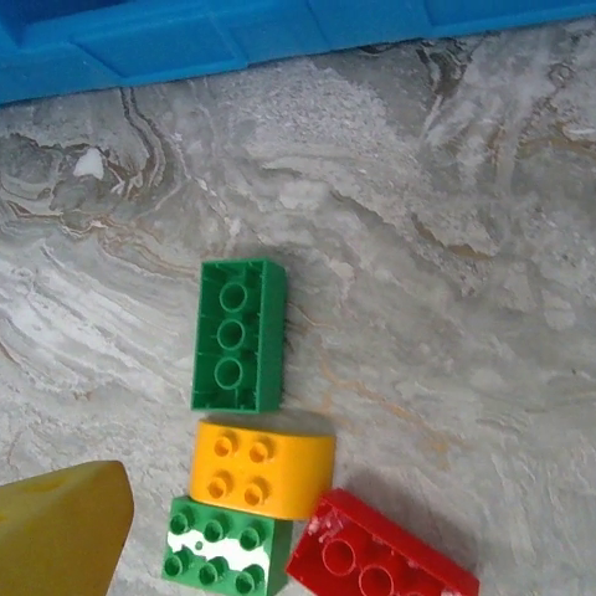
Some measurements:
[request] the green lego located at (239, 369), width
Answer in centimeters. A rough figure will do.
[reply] Close to 4 cm.
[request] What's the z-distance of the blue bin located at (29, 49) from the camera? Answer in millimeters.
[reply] It's about 220 mm away.
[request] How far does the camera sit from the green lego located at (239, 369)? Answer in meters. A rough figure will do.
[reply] Somewhere near 0.21 m.
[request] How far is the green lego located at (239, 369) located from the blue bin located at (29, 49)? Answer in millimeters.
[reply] 176 mm
